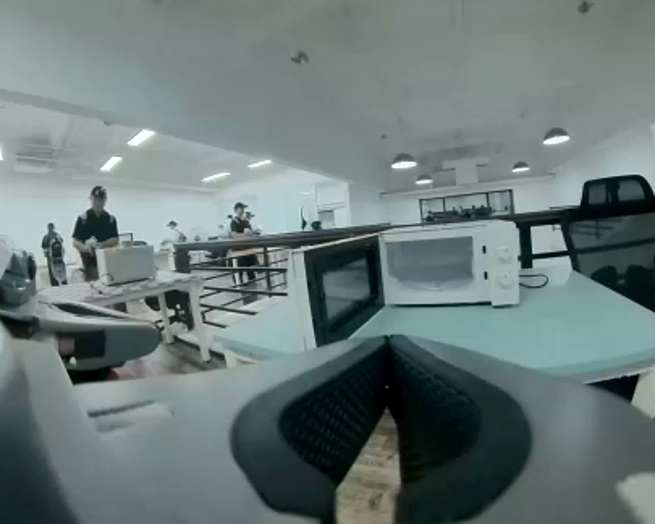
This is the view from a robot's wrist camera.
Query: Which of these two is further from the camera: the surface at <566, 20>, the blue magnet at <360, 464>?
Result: Can't see any blue magnet.
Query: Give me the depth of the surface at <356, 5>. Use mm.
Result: 1815 mm.
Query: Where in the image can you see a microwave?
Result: <443, 264>
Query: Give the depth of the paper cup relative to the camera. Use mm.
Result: Not found.
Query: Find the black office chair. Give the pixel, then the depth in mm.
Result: <620, 240>, 643 mm
